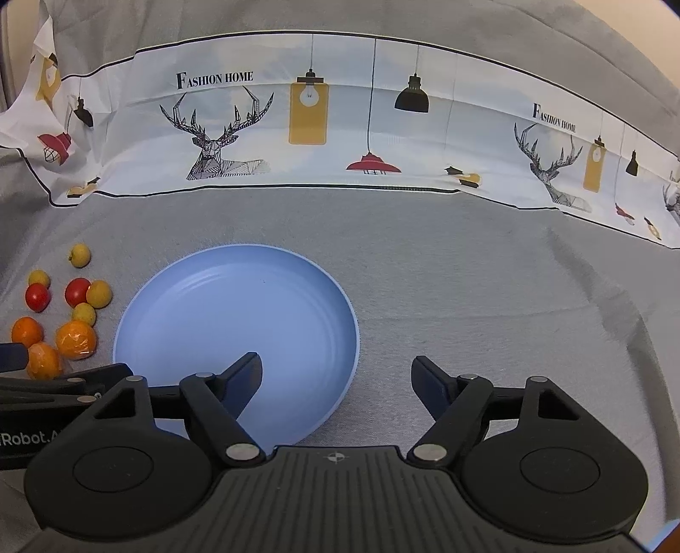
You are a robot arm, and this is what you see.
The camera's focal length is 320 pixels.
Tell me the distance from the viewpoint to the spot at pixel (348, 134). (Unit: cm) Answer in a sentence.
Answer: I'd say 48.3 cm.
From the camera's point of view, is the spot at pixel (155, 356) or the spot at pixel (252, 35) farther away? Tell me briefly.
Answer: Probably the spot at pixel (252, 35).
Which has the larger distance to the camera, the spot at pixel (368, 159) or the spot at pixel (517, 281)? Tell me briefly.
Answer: Looks like the spot at pixel (368, 159).
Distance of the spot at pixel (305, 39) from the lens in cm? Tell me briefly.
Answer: Approximately 38.3 cm.
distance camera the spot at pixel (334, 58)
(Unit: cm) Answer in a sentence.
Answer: It's about 40.7 cm away.
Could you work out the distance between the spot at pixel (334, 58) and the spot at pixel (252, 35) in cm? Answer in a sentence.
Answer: That's roughly 13.7 cm.
